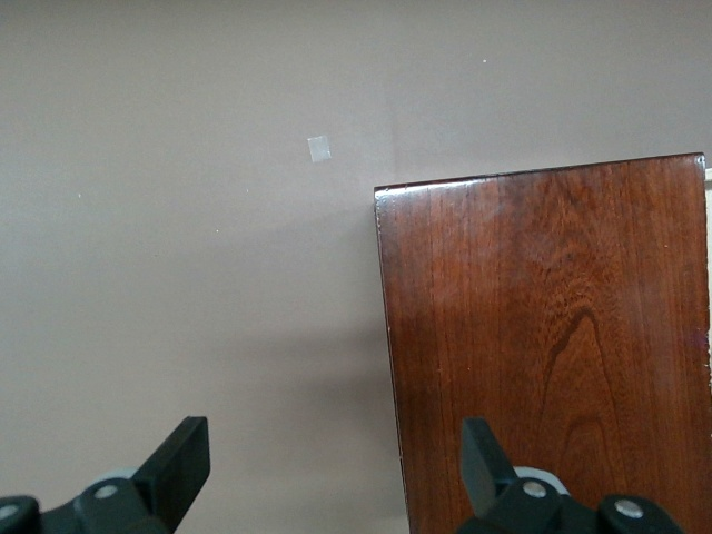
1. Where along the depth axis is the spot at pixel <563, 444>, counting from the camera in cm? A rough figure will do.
35
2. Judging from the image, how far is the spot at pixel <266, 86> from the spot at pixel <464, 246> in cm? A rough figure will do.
35
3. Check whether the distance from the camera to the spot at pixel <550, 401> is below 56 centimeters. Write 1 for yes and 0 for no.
1
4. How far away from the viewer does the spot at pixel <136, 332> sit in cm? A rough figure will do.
56
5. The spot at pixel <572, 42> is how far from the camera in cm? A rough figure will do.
52
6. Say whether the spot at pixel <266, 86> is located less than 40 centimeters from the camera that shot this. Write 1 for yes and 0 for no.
0
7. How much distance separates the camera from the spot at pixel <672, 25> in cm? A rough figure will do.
52
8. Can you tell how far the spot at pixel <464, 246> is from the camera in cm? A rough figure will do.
34
